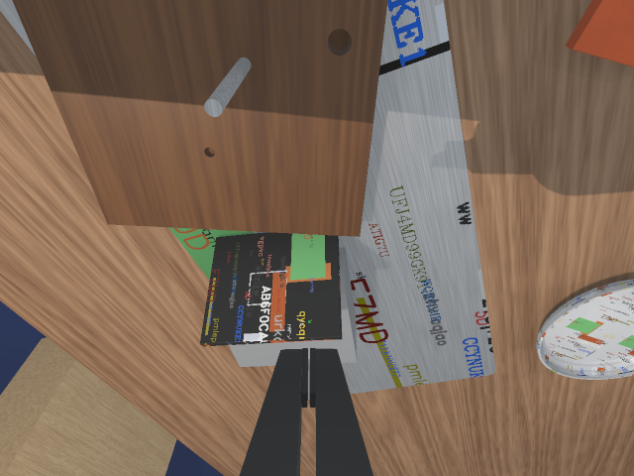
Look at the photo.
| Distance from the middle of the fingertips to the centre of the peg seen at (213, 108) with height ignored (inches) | 2.6 |
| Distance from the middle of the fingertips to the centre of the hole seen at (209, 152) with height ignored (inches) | 2.7 |
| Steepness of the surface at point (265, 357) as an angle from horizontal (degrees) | 0 |
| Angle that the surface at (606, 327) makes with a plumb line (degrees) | 90 |
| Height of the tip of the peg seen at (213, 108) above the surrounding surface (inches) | 2.3 |
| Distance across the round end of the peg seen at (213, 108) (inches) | 0.3 |
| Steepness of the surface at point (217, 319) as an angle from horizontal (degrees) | 70 |
